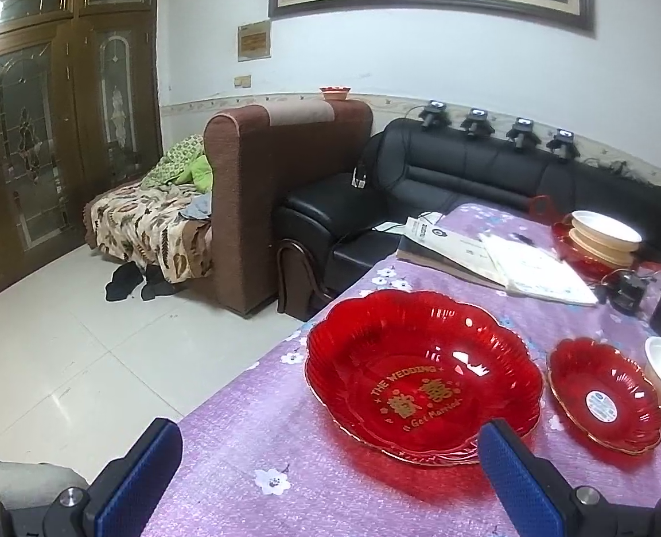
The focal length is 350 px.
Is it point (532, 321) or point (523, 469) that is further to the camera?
point (532, 321)

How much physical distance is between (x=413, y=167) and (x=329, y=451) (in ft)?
5.03

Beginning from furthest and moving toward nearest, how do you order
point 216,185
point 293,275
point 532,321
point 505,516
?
point 293,275
point 216,185
point 532,321
point 505,516

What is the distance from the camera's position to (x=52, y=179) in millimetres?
2054

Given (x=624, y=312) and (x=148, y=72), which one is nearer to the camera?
(x=624, y=312)

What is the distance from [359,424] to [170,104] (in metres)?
3.28

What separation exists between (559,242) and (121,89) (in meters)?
3.18

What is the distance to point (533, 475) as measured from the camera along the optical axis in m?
0.07

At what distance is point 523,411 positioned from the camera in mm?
233

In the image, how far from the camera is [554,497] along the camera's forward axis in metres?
0.06

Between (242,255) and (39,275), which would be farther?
(39,275)

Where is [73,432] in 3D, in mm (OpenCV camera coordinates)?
(-969, 573, 955)

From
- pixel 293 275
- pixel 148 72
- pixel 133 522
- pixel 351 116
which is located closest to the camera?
pixel 133 522

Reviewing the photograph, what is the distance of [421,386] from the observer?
0.964 ft

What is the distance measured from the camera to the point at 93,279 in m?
1.90

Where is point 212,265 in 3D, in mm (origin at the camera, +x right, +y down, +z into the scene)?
(-525, -23, 1514)

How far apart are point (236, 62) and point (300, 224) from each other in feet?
5.48

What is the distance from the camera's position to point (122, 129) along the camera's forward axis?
249.0 centimetres

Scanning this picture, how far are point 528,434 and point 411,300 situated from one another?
0.17 m

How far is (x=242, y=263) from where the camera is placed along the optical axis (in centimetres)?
141.5

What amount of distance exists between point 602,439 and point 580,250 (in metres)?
0.40

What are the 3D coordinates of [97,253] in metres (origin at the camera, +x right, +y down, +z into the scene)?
(-1.708, -0.169, 2.200)

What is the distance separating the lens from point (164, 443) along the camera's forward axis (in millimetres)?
87
